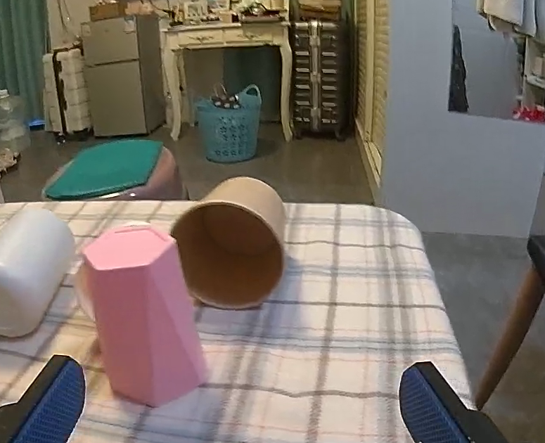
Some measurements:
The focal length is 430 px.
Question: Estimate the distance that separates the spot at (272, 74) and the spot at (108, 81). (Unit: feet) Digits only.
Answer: 3.5

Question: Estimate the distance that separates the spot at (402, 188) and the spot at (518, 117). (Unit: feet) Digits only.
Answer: 1.6

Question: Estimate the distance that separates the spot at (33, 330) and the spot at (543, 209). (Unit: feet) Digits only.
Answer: 5.4

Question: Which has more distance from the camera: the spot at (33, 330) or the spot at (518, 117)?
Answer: spot at (518, 117)

